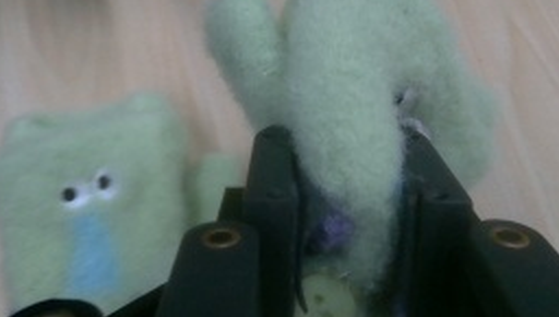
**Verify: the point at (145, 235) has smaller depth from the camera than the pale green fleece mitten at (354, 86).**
No

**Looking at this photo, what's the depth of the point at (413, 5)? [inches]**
3.6

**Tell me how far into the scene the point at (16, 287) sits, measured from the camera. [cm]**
15.4

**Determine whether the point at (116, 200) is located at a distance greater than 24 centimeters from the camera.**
No

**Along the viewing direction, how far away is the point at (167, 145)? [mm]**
165

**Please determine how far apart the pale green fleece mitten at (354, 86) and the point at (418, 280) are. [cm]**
3.4

